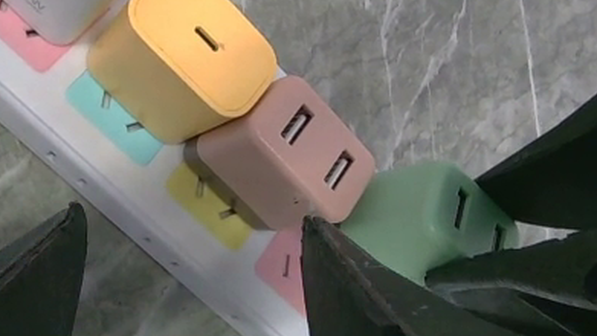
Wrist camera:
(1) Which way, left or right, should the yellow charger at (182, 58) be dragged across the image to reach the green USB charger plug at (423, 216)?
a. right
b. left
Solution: a
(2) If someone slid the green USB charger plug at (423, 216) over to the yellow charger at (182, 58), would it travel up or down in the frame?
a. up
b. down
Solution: a
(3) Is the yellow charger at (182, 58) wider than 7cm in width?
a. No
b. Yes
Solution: a
